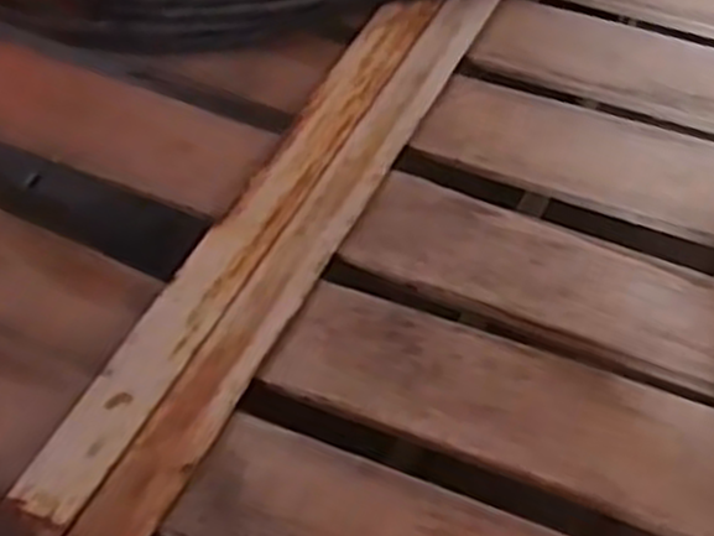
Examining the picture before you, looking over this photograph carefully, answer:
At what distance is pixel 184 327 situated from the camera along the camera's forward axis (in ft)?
1.607

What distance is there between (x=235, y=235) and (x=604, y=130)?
0.657 ft

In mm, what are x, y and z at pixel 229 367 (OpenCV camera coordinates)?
(-54, 44, 474)

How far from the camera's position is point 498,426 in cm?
42.4

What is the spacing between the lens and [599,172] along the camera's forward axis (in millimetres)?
487

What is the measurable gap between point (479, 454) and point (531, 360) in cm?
4.9

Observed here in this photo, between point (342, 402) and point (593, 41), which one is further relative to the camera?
point (593, 41)

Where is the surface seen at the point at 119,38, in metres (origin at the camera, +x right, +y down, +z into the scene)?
(-0.138, -0.141, 0.617)

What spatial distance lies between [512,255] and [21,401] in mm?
230

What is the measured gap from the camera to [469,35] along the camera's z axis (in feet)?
1.839

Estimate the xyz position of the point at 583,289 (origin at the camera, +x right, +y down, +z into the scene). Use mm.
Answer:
(108, 11, 448)

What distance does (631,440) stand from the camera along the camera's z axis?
401mm

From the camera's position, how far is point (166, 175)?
570 millimetres

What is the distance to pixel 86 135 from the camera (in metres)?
0.572

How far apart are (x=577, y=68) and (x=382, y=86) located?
4.41 inches

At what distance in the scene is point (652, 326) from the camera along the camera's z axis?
0.425 metres

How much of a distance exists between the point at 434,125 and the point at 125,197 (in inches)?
22.33

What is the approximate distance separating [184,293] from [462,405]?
15.1 centimetres

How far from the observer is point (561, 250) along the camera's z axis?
46.4 centimetres
